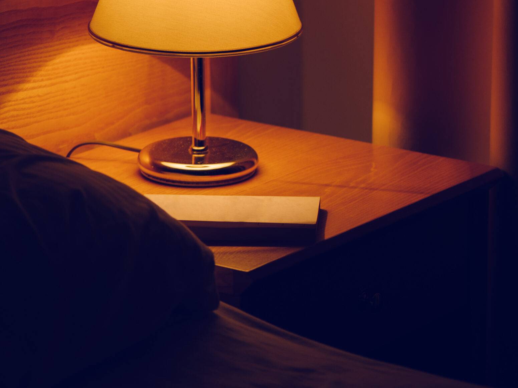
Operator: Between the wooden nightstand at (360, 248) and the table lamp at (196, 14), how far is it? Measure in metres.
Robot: ~0.331 metres.
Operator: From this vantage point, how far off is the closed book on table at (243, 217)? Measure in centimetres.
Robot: ~158.2 centimetres.
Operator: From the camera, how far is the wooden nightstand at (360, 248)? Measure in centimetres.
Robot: ~166.0 centimetres.
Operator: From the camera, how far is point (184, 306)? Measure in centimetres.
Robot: ~137.8 centimetres.
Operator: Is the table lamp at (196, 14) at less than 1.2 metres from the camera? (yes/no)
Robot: No.
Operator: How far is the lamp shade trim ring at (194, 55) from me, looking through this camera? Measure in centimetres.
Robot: ~165.3 centimetres.
